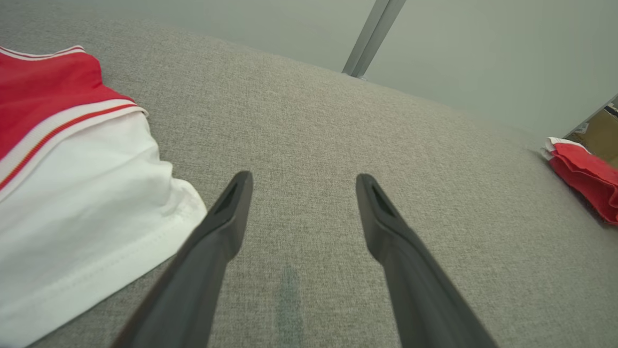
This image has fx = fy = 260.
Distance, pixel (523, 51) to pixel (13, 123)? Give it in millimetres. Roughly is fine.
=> 994 millimeters
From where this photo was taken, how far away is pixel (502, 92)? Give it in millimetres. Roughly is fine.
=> 803 millimeters
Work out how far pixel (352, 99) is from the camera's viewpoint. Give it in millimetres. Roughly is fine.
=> 296 millimeters
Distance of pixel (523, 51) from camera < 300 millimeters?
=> no
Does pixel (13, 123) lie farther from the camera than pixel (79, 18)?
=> no
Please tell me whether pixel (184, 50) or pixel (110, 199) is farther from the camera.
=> pixel (184, 50)
